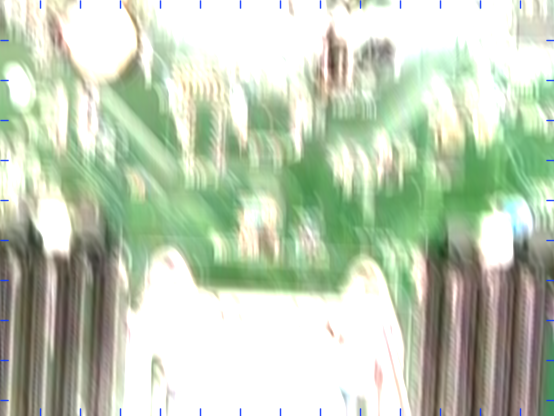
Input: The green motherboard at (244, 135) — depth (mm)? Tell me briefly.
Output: 182 mm or so.
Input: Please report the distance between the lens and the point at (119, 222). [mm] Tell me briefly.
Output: Roughly 180 mm from the viewpoint.
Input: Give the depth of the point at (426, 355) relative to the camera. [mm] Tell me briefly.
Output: The point at (426, 355) sits about 181 mm away.
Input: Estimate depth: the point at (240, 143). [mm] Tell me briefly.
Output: The camera is 182 mm from the point at (240, 143).
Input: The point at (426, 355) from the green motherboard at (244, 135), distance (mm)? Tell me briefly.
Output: Just about 80 mm.
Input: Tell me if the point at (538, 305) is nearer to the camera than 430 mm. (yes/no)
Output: yes
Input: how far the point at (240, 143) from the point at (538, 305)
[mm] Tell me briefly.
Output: About 94 mm apart.
